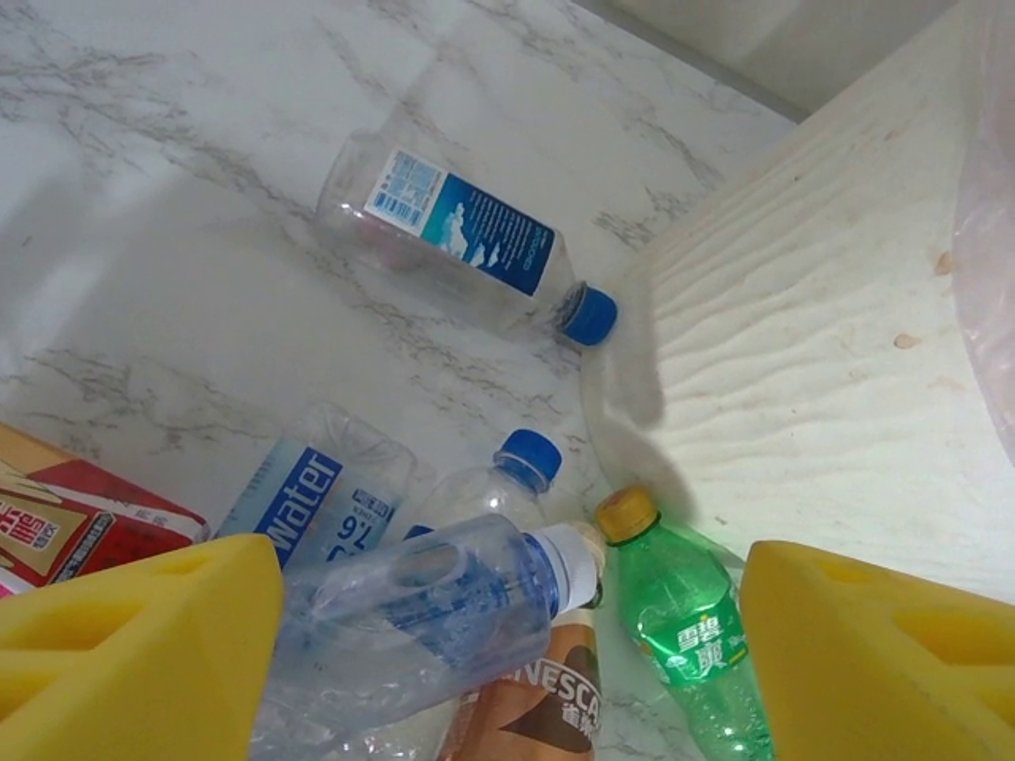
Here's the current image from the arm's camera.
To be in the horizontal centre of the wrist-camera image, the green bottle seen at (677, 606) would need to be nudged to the left.
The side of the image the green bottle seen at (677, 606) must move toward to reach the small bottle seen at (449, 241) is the left.
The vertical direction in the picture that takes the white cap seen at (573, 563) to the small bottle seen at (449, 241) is up.
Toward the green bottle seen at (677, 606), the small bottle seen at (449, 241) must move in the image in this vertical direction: down.
